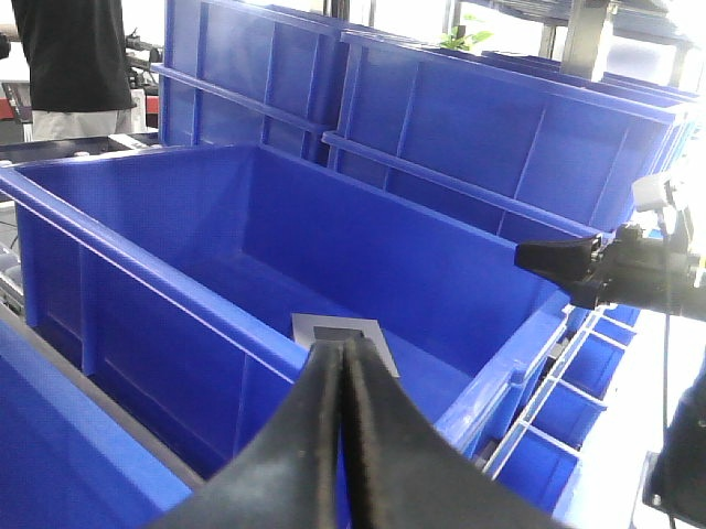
[request] Depth of the spot at x=95, y=128 from the viewer? Answer in a sentence.
[reply] That's 146.9 cm.
[request] Depth of the spot at x=67, y=485 from the viewer? Answer in a sentence.
[reply] That's 28.5 cm.
[request] Depth of the spot at x=363, y=347 from the viewer? Answer in a sentence.
[reply] That's 11.2 cm.
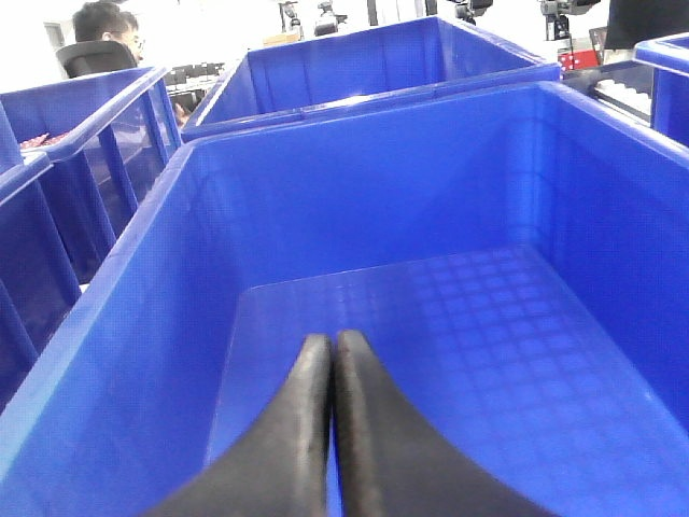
[request] Depth of the spot at x=137, y=167 from the viewer? Answer in a sentence.
[reply] That's 78.7 cm.
[request] Depth of the spot at x=614, y=252 from the viewer? Answer in a sentence.
[reply] That's 37.2 cm.
[request] Depth of the spot at x=160, y=72 from the viewer? Answer in a sentence.
[reply] That's 84.3 cm.
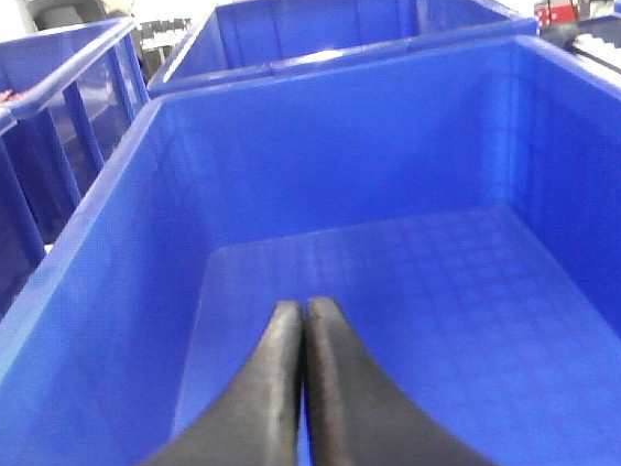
[request] Depth of the spot at x=322, y=166 from the viewer? Answer in a sentence.
[reply] That's 50.2 cm.
[request] Depth of the spot at x=437, y=114 from the viewer? Answer in a sentence.
[reply] That's 48.1 cm.
[request] Depth of the spot at x=413, y=122 from the viewer? Answer in a sentence.
[reply] That's 48.5 cm.
